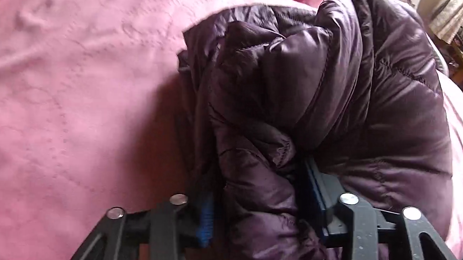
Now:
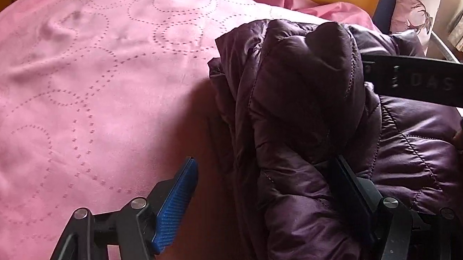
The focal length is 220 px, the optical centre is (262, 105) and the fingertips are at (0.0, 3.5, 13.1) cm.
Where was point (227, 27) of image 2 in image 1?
[196, 15]
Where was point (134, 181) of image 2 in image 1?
[105, 181]
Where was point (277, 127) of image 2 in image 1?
[239, 134]
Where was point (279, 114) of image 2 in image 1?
[238, 123]
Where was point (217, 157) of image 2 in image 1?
[183, 156]
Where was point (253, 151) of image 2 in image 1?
[213, 160]
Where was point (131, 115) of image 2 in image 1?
[101, 112]
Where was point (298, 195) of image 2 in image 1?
[259, 211]
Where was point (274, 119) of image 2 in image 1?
[235, 127]
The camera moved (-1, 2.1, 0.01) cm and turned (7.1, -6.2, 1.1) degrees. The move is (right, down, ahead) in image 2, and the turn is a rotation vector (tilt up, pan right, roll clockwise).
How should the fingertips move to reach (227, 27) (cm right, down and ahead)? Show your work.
Same point in image 1: (196, 15)
Lens distortion: too large to triangulate
Depth ≈ 28.2 cm
Right of the camera ≈ -4.7 cm
Down from the camera ≈ -10.5 cm
Offset = (right, down, depth) - fingertips = (-4.7, -10.5, 28.2) - (0.0, 3.5, 13.1) = (-4.7, -14.0, 15.1) cm
If I closed now, would that point be between the fingertips? no
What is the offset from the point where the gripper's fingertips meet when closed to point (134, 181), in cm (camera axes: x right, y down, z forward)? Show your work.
Same point in image 1: (105, 181)
Lens distortion: too large to triangulate
Depth ≈ 13.3 cm
Right of the camera ≈ -9.3 cm
Down from the camera ≈ 5.6 cm
Offset = (right, down, depth) - fingertips = (-9.3, 5.6, 13.3) - (0.0, 3.5, 13.1) = (-9.3, 2.1, 0.2) cm
If I closed now, would that point be between the fingertips? no
